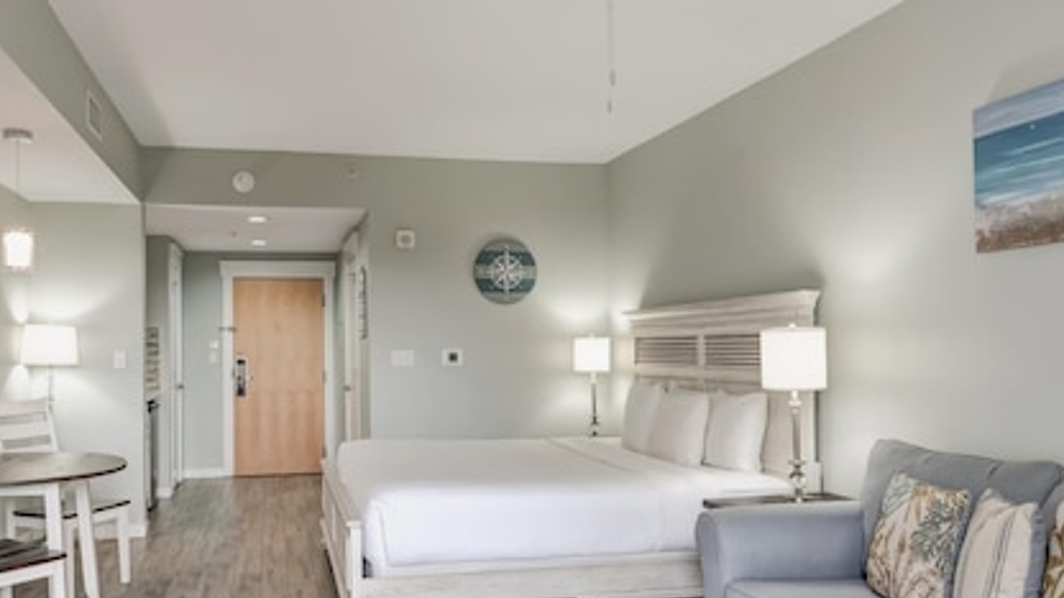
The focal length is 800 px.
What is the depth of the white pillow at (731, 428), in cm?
371.7
